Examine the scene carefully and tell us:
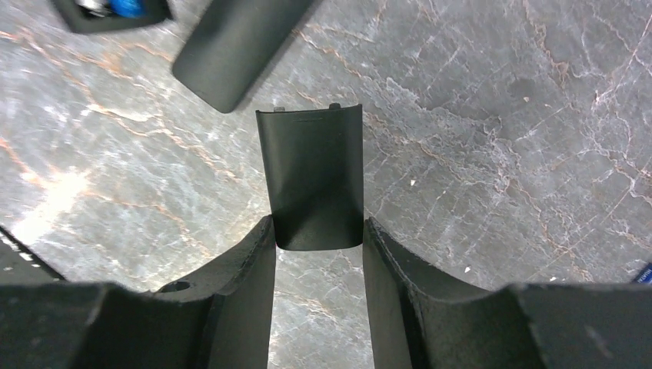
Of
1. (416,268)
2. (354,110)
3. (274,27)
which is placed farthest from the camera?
(274,27)

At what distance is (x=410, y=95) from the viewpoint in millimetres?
181

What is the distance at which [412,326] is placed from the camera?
0.060 metres

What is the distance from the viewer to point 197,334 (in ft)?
0.174

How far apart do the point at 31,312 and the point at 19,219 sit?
245mm

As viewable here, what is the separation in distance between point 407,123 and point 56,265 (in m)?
0.246

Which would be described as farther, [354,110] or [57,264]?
[57,264]

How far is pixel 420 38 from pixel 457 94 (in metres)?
0.036

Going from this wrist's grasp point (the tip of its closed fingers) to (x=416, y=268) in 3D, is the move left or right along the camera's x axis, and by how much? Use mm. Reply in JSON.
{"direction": "right", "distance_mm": 26}

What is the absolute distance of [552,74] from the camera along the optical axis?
17.5cm

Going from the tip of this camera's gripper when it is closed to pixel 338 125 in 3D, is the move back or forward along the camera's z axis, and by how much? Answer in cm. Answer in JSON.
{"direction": "back", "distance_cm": 3.1}

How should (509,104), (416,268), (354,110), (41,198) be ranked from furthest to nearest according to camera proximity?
(41,198), (509,104), (354,110), (416,268)

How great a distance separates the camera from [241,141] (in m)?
0.192

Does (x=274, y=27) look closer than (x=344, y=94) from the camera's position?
Yes

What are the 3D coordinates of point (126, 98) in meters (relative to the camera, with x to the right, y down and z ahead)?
(-0.111, -0.049, 0.185)

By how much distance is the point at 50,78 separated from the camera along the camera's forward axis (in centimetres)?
18.3

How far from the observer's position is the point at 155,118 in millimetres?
188

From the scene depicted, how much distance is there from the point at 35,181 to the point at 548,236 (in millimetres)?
320

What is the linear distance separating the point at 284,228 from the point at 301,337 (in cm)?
13.4

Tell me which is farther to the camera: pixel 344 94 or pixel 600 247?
pixel 600 247

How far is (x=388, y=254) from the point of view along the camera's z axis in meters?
0.098

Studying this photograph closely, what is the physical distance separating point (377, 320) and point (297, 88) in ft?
0.423

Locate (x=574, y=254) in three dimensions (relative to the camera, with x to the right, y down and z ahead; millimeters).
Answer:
(160, 44, 210)

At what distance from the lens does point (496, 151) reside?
190mm

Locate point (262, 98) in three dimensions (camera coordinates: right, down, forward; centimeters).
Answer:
(-3.4, -4.8, 18.3)

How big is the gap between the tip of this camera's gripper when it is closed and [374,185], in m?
0.060

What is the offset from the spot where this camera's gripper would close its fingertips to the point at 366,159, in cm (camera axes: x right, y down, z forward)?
(2.6, -3.2, 4.4)
